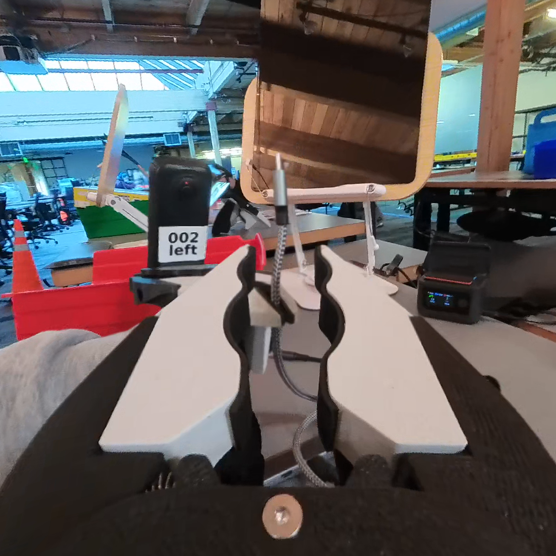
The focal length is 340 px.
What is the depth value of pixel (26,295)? 15.0 inches
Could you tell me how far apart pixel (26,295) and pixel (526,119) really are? 201.3 inches
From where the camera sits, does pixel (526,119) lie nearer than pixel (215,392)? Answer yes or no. no
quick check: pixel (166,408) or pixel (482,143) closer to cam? pixel (166,408)
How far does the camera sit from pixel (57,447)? 2.5 inches
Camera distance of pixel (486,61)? 96.5 inches
